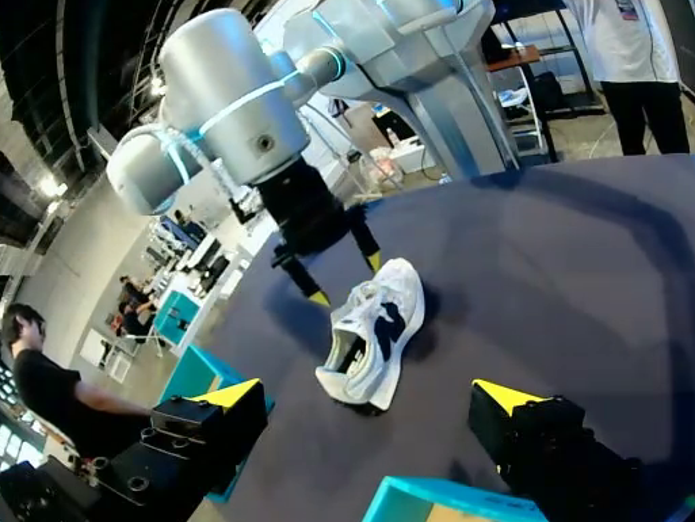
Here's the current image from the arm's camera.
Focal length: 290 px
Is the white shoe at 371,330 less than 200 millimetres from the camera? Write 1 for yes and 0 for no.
0
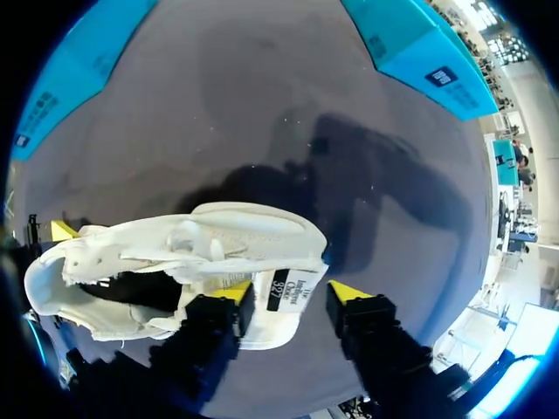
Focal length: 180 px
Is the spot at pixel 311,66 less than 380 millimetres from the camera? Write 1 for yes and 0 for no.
1
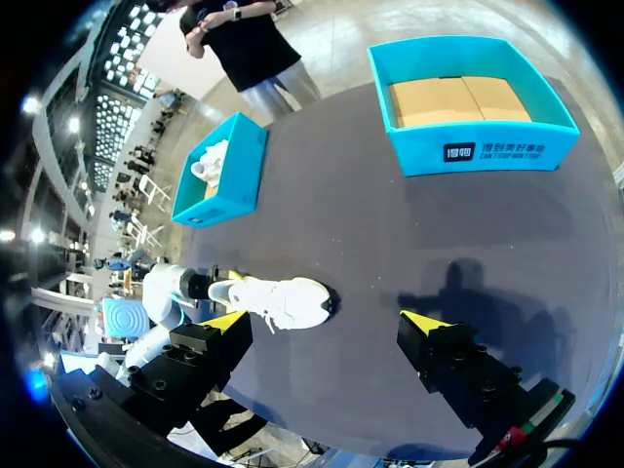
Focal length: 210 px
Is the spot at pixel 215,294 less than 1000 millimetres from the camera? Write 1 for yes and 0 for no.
1
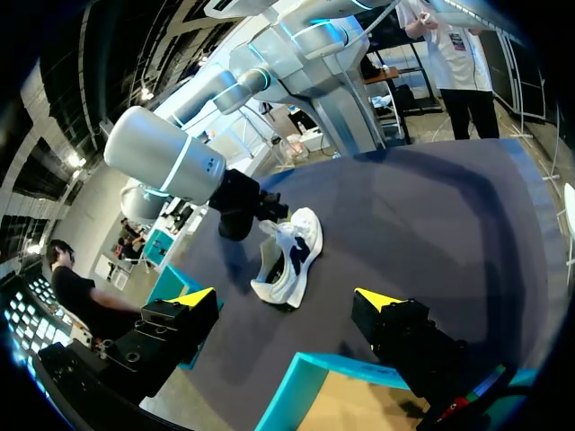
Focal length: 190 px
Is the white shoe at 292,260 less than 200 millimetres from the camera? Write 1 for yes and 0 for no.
0
